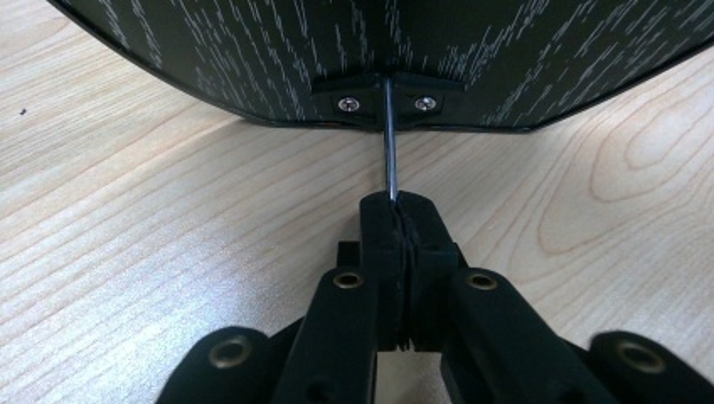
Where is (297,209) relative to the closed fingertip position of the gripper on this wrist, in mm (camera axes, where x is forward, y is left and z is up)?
(7, 30, 4)

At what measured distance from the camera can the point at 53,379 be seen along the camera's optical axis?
0.093 metres

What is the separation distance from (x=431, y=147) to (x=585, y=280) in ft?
0.210

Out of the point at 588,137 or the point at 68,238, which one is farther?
the point at 588,137

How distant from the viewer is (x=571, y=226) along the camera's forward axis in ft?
0.376

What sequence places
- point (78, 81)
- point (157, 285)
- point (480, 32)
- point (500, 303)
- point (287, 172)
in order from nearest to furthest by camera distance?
point (500, 303)
point (480, 32)
point (157, 285)
point (287, 172)
point (78, 81)

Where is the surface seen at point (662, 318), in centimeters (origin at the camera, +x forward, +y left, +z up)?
(9.9, -8.4, -3.2)

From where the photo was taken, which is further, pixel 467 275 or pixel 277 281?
pixel 277 281

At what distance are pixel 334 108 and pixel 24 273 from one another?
105 mm

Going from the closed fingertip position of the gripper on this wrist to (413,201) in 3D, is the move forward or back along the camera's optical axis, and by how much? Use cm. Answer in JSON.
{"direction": "back", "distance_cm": 1.7}

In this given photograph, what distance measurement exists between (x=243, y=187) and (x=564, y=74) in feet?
0.337

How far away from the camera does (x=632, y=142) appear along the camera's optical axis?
13.3 cm

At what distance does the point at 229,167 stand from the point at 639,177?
0.467ft

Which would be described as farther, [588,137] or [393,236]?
[588,137]

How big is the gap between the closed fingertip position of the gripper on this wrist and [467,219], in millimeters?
25

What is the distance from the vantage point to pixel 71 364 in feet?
0.311

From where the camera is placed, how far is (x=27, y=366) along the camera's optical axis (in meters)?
0.095

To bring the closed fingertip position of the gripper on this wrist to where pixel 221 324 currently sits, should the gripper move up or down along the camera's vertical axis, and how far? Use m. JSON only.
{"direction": "down", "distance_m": 0.027}

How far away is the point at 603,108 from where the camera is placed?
0.467 ft

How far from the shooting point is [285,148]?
5.23 inches

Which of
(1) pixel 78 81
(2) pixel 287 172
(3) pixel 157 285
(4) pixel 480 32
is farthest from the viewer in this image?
(1) pixel 78 81

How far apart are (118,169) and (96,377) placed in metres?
0.069

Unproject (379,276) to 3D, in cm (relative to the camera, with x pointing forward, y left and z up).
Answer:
(7.5, -0.5, -1.5)

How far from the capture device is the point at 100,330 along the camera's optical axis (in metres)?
0.099

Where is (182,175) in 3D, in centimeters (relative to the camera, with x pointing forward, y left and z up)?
(12.7, 6.0, 0.9)

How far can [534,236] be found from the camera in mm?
113

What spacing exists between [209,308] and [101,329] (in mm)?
29
